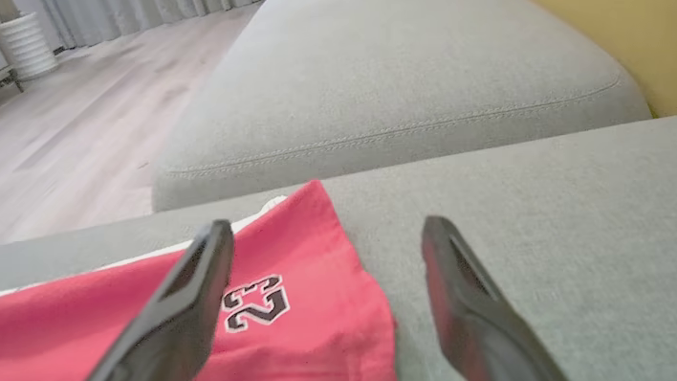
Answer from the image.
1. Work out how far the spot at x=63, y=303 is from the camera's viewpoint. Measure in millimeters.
The camera is 222 mm from the spot at x=63, y=303.
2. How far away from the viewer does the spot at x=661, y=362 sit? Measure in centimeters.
That's 17.5 cm.
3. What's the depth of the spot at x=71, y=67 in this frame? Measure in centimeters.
298.5 cm from the camera.
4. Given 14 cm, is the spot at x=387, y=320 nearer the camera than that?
Nope
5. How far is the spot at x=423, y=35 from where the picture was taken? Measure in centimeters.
62.2 cm.
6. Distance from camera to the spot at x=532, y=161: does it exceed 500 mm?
Nope
